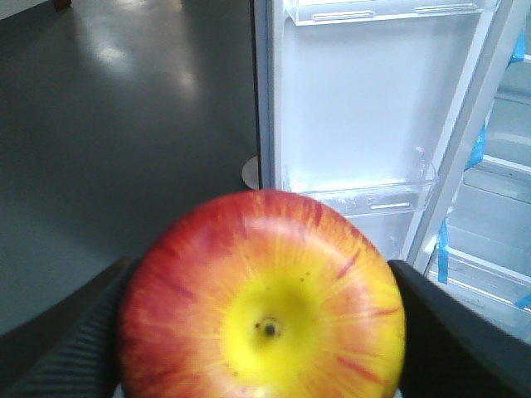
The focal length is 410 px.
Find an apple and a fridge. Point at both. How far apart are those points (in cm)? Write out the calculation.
Apple: pixel (262, 298), depth ≈ 9.2 cm
Fridge: pixel (393, 104), depth ≈ 71.9 cm
Difference in the image plane ≈ 28.3 cm
Depth difference = 71.9 - 9.2 = 62.7 cm
Total distance = √(difference in the image plane² + depth difference²) = √(28.3² + 62.7²) = 68.8 cm
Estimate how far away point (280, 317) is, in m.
0.093
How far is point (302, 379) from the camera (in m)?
0.086
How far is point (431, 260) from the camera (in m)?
1.137
